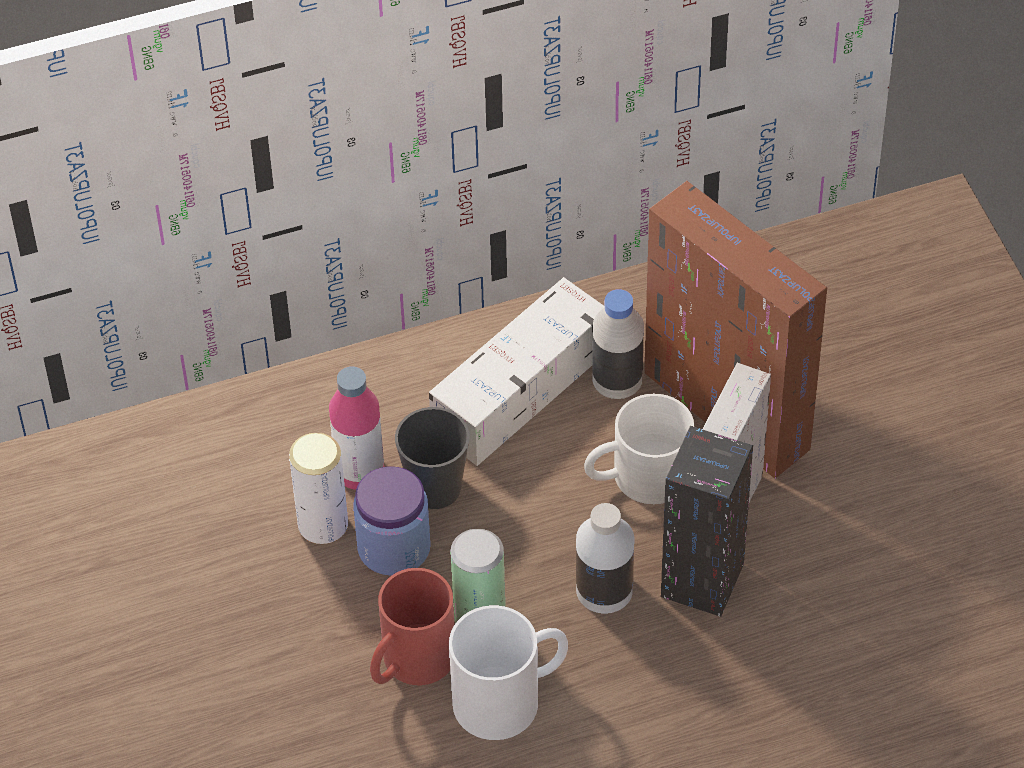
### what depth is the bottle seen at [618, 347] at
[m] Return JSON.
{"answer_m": 3.29}

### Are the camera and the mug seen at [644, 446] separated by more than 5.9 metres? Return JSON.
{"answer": false}

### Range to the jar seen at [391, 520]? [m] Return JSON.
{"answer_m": 3.15}

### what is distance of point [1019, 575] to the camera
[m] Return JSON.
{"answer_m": 3.21}

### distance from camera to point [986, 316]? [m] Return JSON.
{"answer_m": 3.42}

